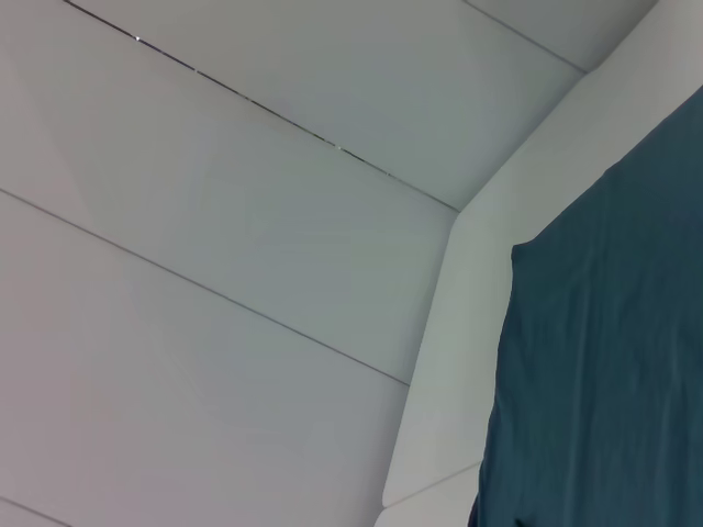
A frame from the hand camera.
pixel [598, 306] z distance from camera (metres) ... 0.64
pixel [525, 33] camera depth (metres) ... 0.95
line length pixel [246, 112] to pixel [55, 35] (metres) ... 0.32
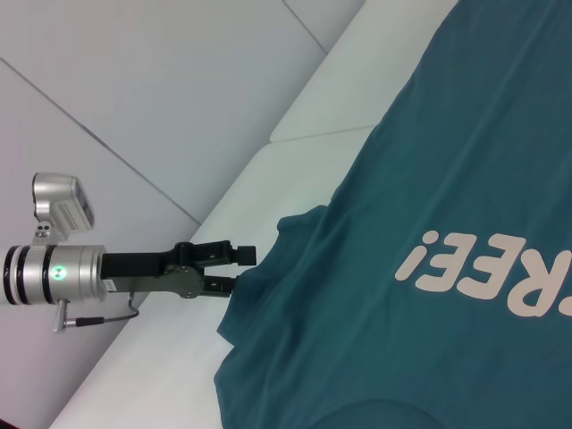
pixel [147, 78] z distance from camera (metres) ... 0.84
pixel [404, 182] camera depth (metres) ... 0.52
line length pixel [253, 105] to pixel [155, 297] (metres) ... 0.36
